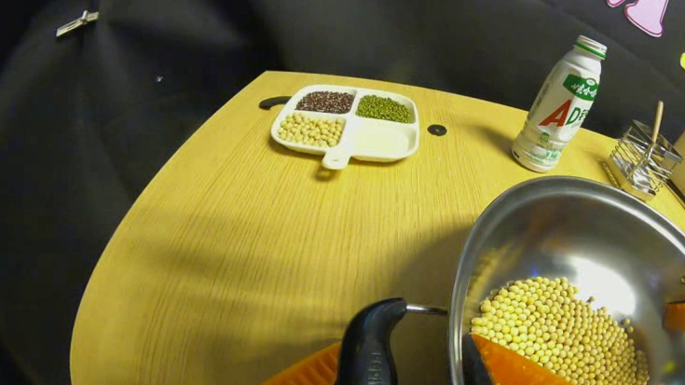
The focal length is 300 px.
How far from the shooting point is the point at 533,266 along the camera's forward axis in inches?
7.55

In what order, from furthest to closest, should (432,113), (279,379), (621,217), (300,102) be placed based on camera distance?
(432,113) > (300,102) > (621,217) > (279,379)

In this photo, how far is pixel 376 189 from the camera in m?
0.266

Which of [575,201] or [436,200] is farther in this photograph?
[436,200]

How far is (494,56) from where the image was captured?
46.9 centimetres

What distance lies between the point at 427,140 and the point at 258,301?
0.906 ft

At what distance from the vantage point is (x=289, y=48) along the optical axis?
1.541ft

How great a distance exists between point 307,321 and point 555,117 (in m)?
0.334

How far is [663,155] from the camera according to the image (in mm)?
225

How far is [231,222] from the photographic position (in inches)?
8.81

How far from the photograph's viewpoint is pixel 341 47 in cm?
47.6

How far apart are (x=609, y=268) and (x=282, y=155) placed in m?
0.340

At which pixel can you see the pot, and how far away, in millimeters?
[594,314], 159 millimeters

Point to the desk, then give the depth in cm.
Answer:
(235, 257), 19.9 cm

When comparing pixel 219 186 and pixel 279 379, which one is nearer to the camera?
pixel 279 379

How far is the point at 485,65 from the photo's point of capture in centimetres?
48.5

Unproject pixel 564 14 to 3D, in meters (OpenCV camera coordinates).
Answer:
(0.409, -0.429, 0.372)

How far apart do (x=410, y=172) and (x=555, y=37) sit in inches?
19.76

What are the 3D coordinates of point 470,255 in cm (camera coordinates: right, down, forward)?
(5.9, 3.4, 12.8)
